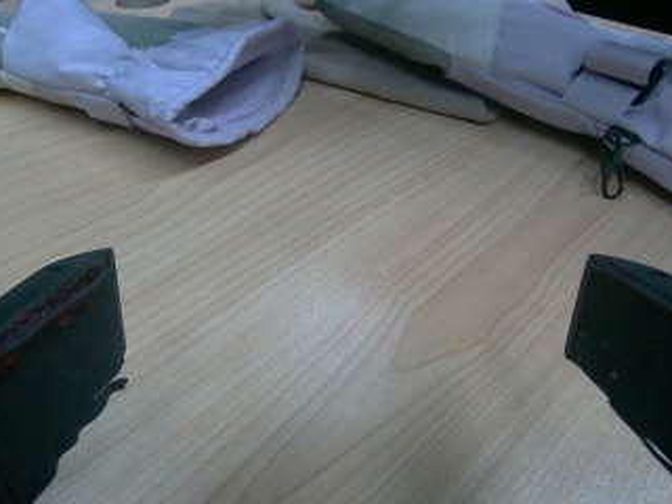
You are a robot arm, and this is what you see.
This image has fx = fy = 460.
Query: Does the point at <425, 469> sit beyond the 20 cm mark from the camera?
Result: No.
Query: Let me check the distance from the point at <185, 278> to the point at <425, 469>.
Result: Around 10 cm.
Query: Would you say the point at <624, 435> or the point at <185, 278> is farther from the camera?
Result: The point at <185, 278>.
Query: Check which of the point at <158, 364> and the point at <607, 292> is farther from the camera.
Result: The point at <158, 364>.
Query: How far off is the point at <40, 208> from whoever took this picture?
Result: Around 18 cm.
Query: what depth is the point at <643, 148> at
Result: Around 20 cm.
